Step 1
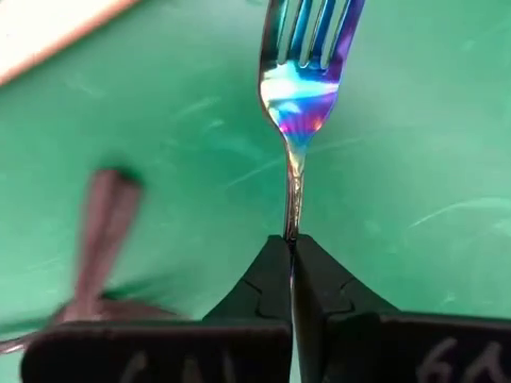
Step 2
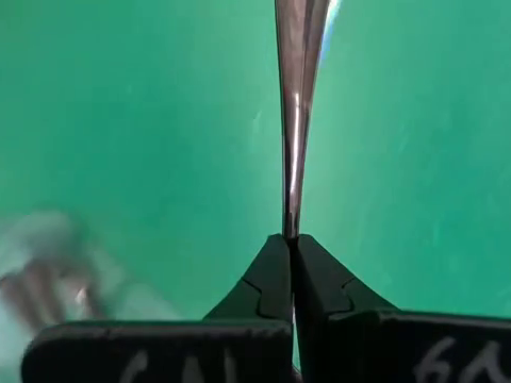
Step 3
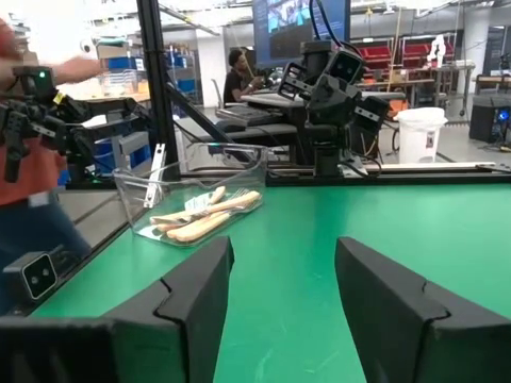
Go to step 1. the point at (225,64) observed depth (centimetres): 12.0
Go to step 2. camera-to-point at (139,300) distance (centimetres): 31.4
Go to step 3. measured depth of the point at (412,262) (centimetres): 44.3
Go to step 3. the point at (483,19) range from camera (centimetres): 444.4
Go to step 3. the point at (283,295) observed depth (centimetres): 38.2
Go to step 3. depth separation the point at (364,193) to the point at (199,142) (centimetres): 14.8
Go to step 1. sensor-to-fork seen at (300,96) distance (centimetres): 10.2
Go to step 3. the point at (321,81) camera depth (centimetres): 55.4
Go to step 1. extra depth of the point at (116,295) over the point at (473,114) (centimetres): 2.2
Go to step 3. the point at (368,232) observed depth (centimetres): 53.0
